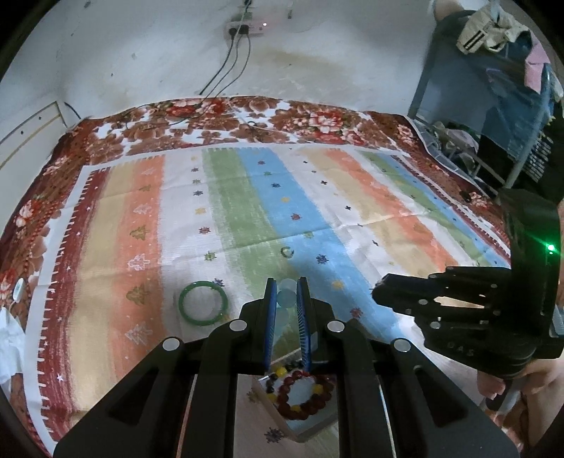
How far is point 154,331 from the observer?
233 millimetres

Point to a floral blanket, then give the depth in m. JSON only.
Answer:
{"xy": [218, 123], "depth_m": 0.759}

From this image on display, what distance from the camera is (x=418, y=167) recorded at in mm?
913

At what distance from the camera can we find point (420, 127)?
1114 mm

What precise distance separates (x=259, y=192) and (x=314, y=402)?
17.16 inches

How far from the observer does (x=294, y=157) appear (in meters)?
0.669

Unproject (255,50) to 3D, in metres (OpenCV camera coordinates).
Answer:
(-0.144, -0.853, 0.740)

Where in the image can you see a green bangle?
[202, 303]

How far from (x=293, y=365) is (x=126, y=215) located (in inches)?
16.92

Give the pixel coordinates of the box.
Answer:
(310,421)

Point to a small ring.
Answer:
[288,251]

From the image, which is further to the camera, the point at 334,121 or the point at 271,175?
the point at 334,121

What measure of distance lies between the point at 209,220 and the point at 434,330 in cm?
40.0

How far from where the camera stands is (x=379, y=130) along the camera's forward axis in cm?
103.7

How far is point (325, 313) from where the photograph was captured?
8.8 centimetres

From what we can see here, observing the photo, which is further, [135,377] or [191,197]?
[191,197]

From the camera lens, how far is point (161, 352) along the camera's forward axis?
58mm

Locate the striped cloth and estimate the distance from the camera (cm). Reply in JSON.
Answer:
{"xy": [246, 197], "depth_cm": 48.0}

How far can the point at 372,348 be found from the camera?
6.5 cm

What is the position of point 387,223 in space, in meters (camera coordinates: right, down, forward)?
(0.257, -0.023, 0.508)

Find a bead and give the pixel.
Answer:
(286, 295)

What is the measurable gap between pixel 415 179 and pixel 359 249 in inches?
24.14

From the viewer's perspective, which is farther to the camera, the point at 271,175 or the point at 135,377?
the point at 271,175
